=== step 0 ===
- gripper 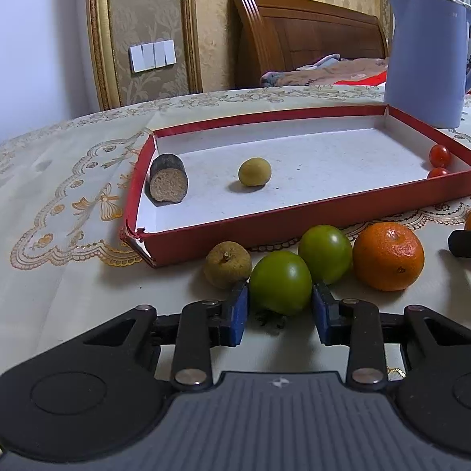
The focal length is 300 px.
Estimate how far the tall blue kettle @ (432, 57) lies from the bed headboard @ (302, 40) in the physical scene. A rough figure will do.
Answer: It comes to 117 centimeters.
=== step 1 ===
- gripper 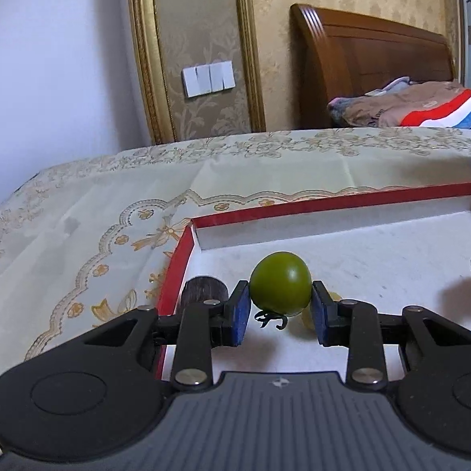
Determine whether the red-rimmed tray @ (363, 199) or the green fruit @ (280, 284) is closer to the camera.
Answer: The green fruit, by the look of it.
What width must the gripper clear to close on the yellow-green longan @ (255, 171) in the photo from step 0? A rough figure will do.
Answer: Roughly 3 centimeters.
